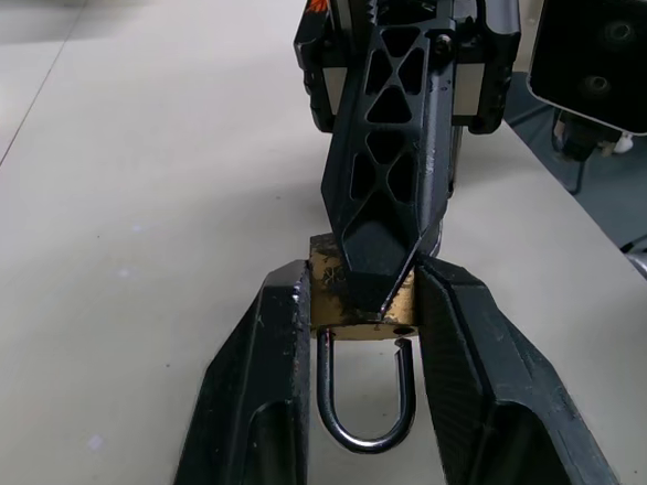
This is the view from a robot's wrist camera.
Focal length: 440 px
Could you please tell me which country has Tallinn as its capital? Tallinn is the capital of Estonia.
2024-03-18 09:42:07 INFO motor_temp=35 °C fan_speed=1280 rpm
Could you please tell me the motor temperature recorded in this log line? The recorded motor temperature is 35 °C.
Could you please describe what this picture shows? Two black gripper fingers are on either side of a brass padlock with a metal shackle, while another black mechanical part reaches over it above a pale surface.
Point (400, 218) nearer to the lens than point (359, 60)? yes
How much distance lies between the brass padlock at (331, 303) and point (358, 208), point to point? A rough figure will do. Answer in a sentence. The distance of the brass padlock at (331, 303) from point (358, 208) is about 20 mm.
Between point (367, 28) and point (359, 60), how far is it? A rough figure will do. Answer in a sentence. The real-world distance between point (359, 60) and point (367, 28) is approximately 8 mm.
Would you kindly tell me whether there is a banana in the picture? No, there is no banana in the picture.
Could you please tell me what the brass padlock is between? The two black gripper fingers
